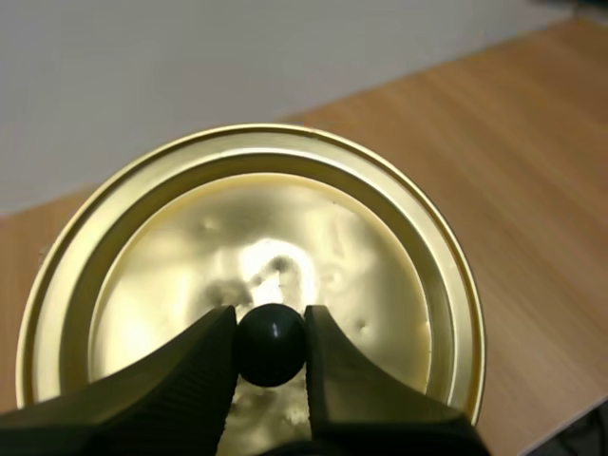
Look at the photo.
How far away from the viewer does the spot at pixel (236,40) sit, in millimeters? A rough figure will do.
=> 394 millimeters.
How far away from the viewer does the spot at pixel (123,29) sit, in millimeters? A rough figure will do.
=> 338 millimeters.
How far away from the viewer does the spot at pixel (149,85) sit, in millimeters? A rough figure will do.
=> 389 millimeters.
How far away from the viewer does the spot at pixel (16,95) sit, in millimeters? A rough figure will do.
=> 340 millimeters.
